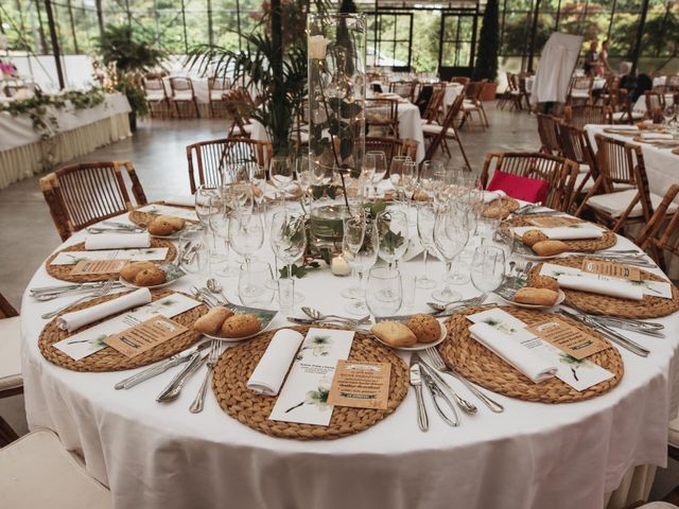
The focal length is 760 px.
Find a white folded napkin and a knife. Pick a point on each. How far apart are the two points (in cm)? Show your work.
White folded napkin: at (103, 310), depth ~ 159.4 cm
Knife: at (160, 367), depth ~ 143.0 cm
Offset in the image plane ~ 18.5 cm
Depth offset = 159.4 - 143.0 = 16.4 cm
Straight-line distance = sqrt(offset in the image plane**2 + depth offset**2) = sqrt(18.5**2 + 16.4**2) = 24.7 cm
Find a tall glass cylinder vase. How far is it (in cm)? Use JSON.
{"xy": [336, 90], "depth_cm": 199.9}
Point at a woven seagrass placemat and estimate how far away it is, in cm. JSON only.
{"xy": [263, 405], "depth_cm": 132.6}
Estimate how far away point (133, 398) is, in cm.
135.6
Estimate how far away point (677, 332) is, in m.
1.554
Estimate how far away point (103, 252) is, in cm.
197.4
